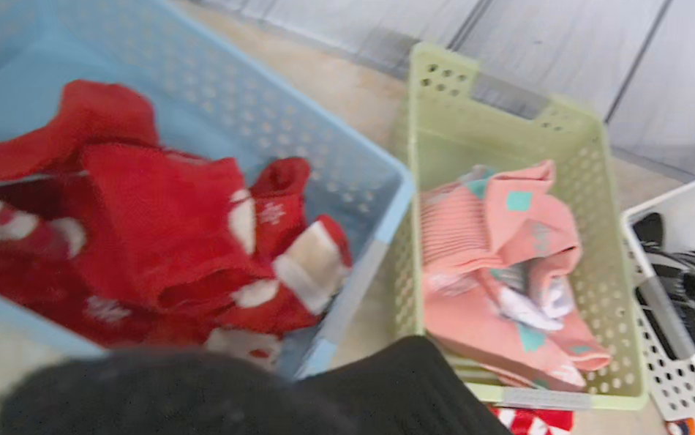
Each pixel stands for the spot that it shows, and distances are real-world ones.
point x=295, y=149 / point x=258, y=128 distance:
31 millimetres.
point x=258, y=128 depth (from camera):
434 millimetres.
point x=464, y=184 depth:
415 millimetres.
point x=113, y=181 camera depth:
342 millimetres.
